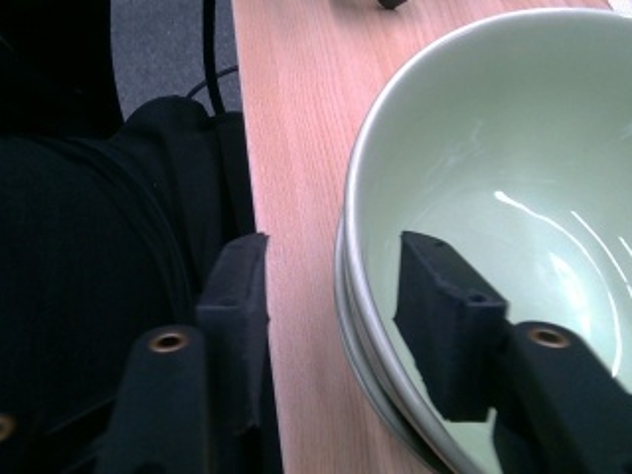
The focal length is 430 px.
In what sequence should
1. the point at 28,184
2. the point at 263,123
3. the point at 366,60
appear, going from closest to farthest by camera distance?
the point at 28,184, the point at 263,123, the point at 366,60

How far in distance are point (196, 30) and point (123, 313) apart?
1191 mm

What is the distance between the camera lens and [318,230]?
0.685 feet

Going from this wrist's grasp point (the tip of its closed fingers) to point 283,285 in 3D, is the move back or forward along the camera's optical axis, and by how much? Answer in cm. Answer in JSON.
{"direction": "forward", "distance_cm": 8.3}

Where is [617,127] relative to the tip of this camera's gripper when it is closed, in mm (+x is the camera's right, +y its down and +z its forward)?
(94, -42, 31)

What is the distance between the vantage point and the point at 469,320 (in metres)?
0.071

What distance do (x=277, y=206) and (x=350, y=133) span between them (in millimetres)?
60

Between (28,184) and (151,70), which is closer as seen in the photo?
(28,184)

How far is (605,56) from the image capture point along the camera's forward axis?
0.127 metres

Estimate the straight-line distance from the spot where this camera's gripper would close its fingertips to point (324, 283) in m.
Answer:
0.085

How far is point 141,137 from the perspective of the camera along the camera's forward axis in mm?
311

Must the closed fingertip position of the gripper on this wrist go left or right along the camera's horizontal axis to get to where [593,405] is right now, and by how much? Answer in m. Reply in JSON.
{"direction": "right", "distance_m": 0.030}

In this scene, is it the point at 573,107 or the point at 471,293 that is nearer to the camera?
the point at 471,293

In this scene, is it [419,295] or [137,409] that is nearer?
[137,409]

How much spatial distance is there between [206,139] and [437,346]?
0.266 metres

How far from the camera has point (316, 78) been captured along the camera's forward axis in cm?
25.4

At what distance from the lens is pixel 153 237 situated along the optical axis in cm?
23.6

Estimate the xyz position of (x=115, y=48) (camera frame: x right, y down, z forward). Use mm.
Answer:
(-558, -526, 1166)

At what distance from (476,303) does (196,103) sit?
0.315 metres

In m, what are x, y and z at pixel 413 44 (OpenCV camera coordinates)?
(0.060, -0.119, 0.266)

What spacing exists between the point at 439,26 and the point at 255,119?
5.30 inches

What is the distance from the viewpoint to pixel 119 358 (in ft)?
0.609

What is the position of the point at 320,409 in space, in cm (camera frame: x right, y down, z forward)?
(0.2, 7.0, 17.3)

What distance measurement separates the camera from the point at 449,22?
275 millimetres

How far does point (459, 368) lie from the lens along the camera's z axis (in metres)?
0.074

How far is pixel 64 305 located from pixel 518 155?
0.616 ft

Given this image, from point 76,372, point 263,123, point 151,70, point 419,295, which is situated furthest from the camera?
point 151,70
